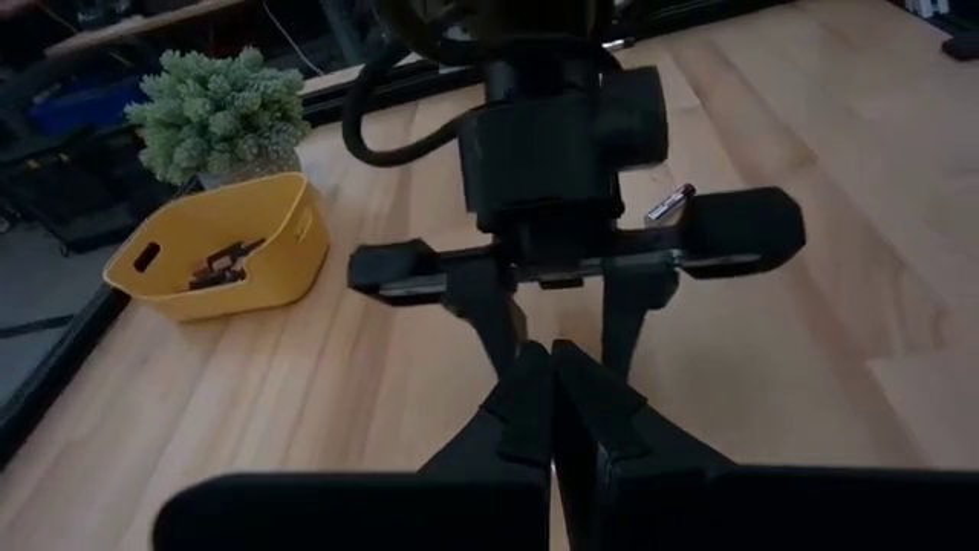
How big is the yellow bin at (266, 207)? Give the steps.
Actual span ≈ 16.5 cm
Edges: (104, 279), (325, 229)
Span in pixels = √((325 - 104)² + (279 - 229)²) = 227 px
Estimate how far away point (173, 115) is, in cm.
41.2
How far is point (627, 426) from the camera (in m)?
0.067
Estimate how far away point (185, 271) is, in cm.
42.3
